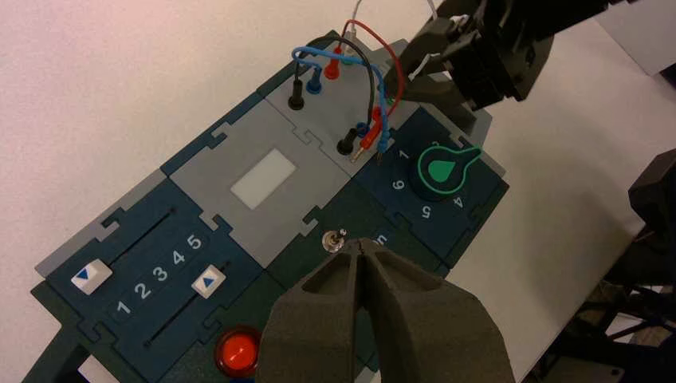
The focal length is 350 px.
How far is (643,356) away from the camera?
1.462ft

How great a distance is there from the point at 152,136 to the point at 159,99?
0.142ft

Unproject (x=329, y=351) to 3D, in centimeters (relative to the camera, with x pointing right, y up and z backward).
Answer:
(-0.2, -3.2, -7.0)

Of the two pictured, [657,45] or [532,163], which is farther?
[657,45]

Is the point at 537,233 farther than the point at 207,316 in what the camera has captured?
Yes

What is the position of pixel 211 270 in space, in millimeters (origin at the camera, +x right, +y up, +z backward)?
(-87, -53, -239)

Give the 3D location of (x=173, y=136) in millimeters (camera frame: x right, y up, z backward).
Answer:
(-168, 58, -353)

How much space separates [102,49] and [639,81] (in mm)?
715

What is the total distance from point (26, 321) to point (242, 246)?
0.670 feet

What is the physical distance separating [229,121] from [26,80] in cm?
23.8

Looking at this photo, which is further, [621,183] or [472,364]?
[621,183]

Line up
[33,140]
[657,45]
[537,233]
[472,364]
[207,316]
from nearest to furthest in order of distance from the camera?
[472,364] → [207,316] → [33,140] → [537,233] → [657,45]

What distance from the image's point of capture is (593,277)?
0.399 meters

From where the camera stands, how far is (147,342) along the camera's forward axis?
224mm

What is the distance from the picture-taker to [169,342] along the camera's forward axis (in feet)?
0.740

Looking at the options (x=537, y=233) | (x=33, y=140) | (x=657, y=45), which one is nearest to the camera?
(x=33, y=140)

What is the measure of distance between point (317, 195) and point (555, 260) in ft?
0.995

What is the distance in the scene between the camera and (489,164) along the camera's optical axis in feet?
1.032

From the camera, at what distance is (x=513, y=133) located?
43.6 cm

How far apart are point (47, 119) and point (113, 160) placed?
77 millimetres

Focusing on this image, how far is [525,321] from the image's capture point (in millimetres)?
368

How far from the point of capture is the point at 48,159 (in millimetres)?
324

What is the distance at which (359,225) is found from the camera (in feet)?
0.900
